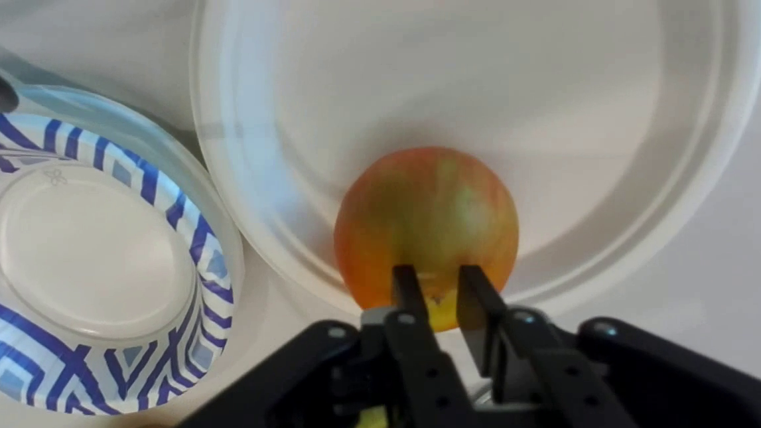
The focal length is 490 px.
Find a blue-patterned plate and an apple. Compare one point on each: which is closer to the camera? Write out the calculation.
Blue-patterned plate: at (91, 245), depth: about 24.3 cm
Apple: at (428, 212), depth: about 17.3 cm
Compare the depths: 17.3 < 24.3
Closer to the camera: apple
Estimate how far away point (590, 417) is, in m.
0.084
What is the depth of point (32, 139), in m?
0.192
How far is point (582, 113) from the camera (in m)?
0.211
